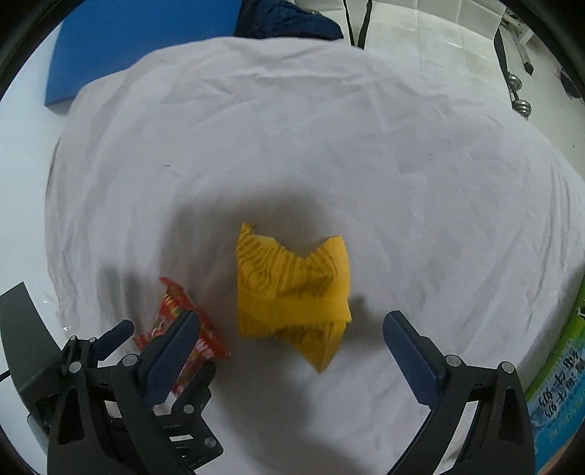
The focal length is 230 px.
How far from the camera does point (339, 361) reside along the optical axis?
5.66 inches

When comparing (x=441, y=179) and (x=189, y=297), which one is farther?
(x=189, y=297)

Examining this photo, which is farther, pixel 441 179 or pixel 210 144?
pixel 210 144

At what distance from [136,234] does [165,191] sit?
55 mm

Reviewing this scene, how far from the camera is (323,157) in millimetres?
129

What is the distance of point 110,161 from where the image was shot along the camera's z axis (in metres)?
0.17

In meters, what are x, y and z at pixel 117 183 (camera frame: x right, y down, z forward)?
(-0.178, -0.066, 0.175)

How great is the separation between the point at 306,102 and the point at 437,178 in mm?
97

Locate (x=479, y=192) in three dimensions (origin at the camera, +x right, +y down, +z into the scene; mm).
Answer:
(123, -36, 104)

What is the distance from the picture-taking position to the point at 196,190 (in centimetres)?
15.4

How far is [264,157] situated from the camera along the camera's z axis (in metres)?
0.14

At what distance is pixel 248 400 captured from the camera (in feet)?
0.56

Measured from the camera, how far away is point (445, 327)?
0.398ft

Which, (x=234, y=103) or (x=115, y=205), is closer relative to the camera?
(x=234, y=103)

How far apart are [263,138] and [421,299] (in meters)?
0.15

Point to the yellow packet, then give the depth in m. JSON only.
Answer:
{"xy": [293, 292], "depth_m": 0.122}

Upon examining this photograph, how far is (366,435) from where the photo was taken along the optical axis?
0.15m

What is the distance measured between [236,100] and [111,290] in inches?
9.35
